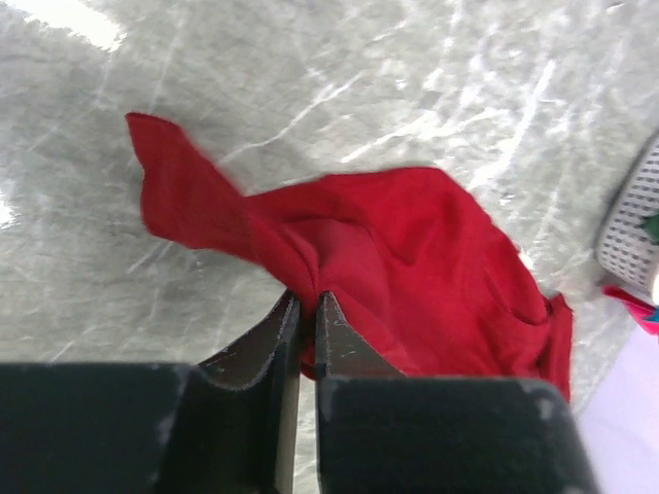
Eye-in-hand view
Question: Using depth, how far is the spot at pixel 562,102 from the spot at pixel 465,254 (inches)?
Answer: Close to 7.0 in.

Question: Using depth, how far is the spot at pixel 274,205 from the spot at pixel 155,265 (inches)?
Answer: Close to 3.1 in.

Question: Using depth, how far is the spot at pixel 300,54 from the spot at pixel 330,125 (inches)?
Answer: Close to 1.8 in.

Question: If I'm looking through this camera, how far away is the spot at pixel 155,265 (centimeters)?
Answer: The camera is 23.2 cm from the spot at pixel 155,265.

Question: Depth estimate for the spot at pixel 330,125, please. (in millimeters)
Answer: Estimated at 258 mm.

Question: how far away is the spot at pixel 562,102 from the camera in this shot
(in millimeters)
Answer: Close to 378 mm.

